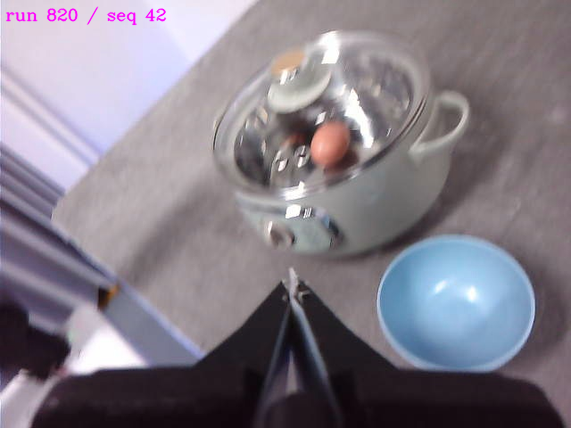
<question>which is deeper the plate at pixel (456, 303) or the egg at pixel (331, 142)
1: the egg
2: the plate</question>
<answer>1</answer>
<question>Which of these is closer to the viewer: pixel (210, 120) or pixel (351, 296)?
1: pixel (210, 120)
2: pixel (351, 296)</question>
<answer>2</answer>
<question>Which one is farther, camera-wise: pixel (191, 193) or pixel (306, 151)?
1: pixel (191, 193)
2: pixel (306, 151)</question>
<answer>1</answer>
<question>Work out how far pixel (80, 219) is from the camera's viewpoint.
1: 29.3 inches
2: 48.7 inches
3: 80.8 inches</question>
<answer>1</answer>
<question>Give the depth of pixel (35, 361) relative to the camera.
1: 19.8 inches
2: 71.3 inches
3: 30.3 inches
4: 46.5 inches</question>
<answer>1</answer>
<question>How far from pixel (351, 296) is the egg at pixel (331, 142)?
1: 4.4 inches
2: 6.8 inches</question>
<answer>2</answer>
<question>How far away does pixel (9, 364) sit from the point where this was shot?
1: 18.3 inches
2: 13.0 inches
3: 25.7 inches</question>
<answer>1</answer>
